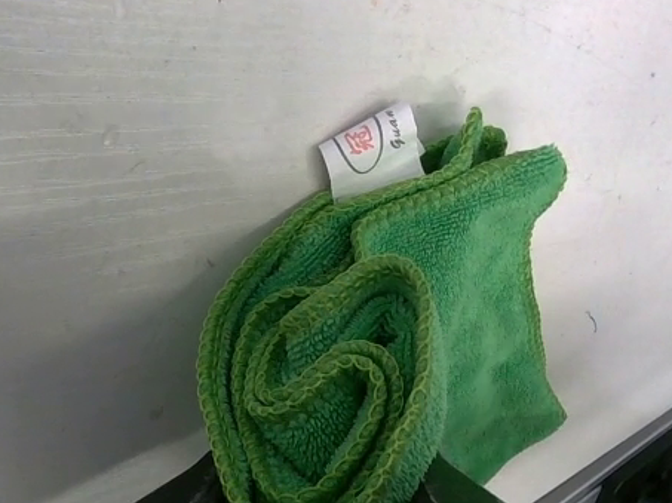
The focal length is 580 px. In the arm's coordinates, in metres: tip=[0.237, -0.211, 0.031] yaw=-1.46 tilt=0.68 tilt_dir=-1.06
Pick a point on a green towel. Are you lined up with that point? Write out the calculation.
Green towel: at (371, 343)
Spot straight below the gripper: (281, 374)
Error right in the image ≈ -0.003 m
Error up in the image ≈ 0.037 m
Image right, in the arm's axes = (cos(yaw), sin(yaw)) = (cos(-1.46), sin(-1.46)) = (0.111, -0.994)
Image up, in the arm's axes = (-sin(yaw), cos(yaw)) = (0.994, 0.111)
Move = error right * image right + error up * image up = -0.003 * (0.111, -0.994) + 0.037 * (0.994, 0.111) = (0.036, 0.007) m
New position = tip + move = (0.237, -0.211) + (0.036, 0.007) = (0.273, -0.204) m
Length of the move = sqrt(0.036^2 + 0.007^2) = 0.037 m
Lined up (within 0.02 m)? 0.037 >= 0.02, so no
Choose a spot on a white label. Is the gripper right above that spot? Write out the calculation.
White label: at (374, 155)
Spot straight below the gripper: (281, 374)
Error right in the image ≈ 0.026 m
Error up in the image ≈ 0.060 m
Image right, in the arm's axes = (cos(yaw), sin(yaw)) = (cos(-1.46), sin(-1.46)) = (0.111, -0.994)
Image up, in the arm's axes = (-sin(yaw), cos(yaw)) = (0.994, 0.111)
Move = error right * image right + error up * image up = 0.026 * (0.111, -0.994) + 0.060 * (0.994, 0.111) = (0.063, -0.019) m
New position = tip + move = (0.237, -0.211) + (0.063, -0.019) = (0.300, -0.230) m
Length of the move = sqrt(0.063^2 + (-0.019)^2) = 0.066 m
Lined up (within 0.02 m)? 0.066 >= 0.02, so no
